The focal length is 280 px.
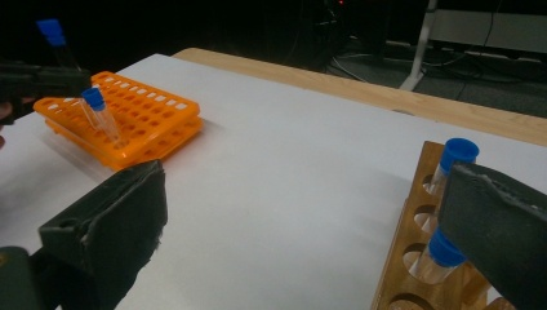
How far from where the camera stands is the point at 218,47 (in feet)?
5.377

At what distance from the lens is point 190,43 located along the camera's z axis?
1.504 meters

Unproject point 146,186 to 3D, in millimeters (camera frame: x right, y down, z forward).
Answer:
(-34, 8, 75)

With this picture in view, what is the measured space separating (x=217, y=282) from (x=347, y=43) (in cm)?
213.5

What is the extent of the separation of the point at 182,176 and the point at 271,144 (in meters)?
0.117

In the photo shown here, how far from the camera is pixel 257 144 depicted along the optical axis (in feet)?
1.204

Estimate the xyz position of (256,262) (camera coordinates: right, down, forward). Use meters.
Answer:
(-0.014, 0.094, 0.246)

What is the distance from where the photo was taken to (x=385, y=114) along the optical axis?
388 millimetres

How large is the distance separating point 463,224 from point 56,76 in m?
0.332

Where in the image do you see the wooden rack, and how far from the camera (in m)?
(403, 257), 0.150 m

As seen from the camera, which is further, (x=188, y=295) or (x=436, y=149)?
(x=188, y=295)

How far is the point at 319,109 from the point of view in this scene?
41.3 centimetres

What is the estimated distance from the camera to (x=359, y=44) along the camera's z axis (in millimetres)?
2059

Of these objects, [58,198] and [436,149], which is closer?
[436,149]

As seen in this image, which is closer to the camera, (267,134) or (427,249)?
(427,249)

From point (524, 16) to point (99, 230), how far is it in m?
1.716

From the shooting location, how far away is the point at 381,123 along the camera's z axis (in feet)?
1.222

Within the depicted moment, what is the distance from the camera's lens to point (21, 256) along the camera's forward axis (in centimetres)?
5.4
